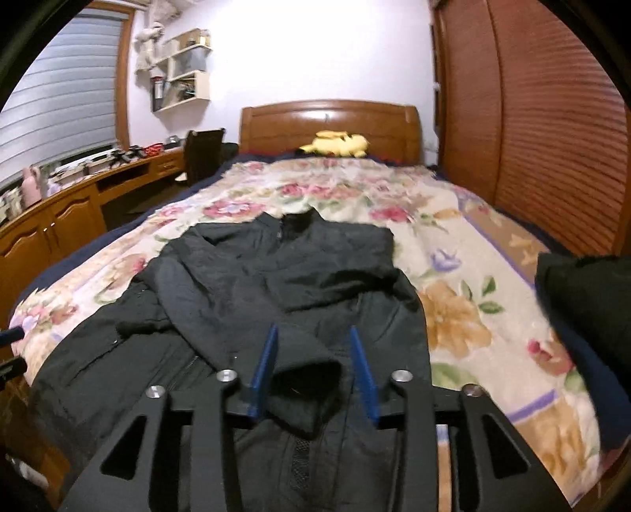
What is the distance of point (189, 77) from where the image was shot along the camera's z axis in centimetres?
138.3

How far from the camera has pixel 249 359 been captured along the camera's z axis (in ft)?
0.279

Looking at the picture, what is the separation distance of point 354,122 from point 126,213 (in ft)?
5.644

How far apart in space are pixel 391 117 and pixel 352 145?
1.490 ft

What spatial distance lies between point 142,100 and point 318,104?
155.2 cm

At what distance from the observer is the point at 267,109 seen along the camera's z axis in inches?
64.95

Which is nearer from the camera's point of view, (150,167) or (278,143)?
(150,167)

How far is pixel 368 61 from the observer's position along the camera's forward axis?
1.403 metres

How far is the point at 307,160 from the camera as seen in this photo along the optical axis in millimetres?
1528

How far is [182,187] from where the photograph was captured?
1509 mm

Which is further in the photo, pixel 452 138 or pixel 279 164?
pixel 279 164

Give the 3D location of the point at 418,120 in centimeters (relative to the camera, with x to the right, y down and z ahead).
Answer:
(79.5, -114.9, 156.2)

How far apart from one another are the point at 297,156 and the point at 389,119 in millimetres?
772

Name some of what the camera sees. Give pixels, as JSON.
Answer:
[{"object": "jacket", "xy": [276, 284]}]

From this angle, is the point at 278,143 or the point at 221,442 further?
the point at 278,143

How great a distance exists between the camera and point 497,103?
26.67 inches

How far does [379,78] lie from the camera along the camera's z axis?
1.471m

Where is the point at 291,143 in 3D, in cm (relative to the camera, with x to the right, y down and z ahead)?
(-18.2, -93.4, 170.2)
